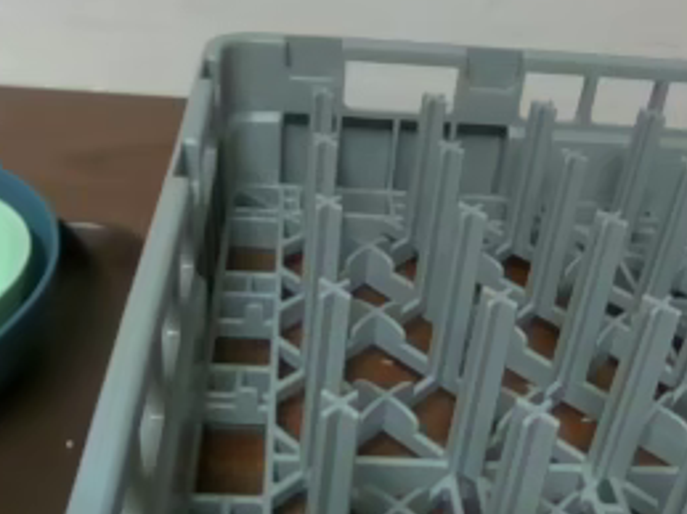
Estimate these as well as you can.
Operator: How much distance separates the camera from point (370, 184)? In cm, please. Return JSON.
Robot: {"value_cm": 47.5}
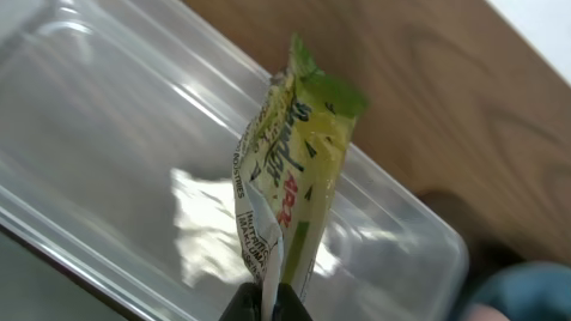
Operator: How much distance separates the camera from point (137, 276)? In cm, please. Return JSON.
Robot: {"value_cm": 26.4}
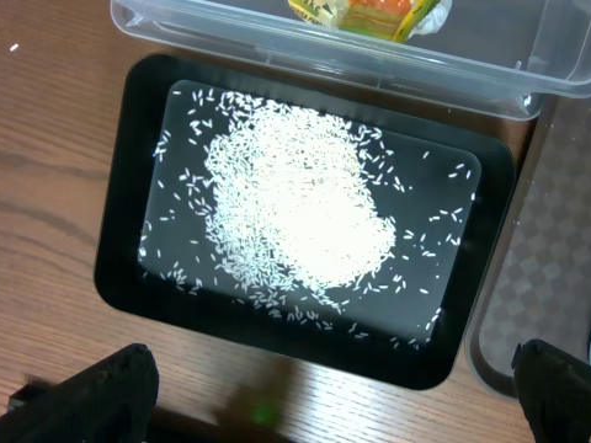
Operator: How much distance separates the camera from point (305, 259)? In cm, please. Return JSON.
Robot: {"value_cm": 31.8}
